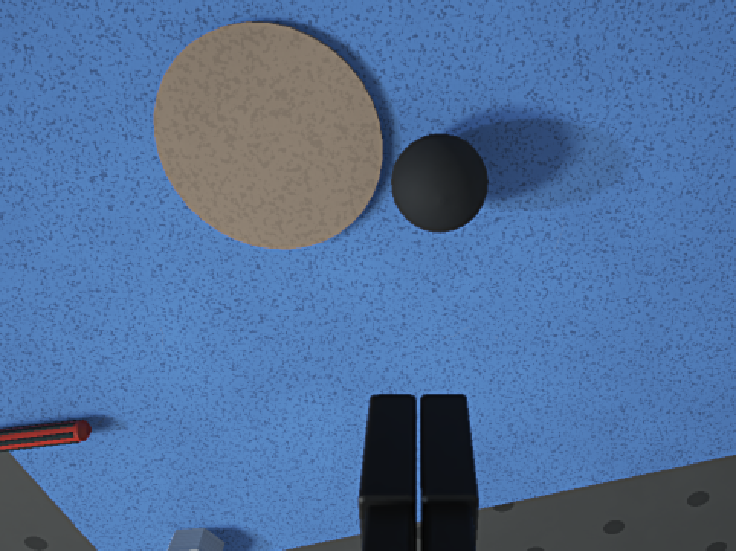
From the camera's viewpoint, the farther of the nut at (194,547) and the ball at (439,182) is the nut.
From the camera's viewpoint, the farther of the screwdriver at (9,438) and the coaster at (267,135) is the screwdriver.
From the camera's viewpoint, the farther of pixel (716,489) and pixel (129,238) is pixel (716,489).
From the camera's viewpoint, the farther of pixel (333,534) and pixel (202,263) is pixel (333,534).
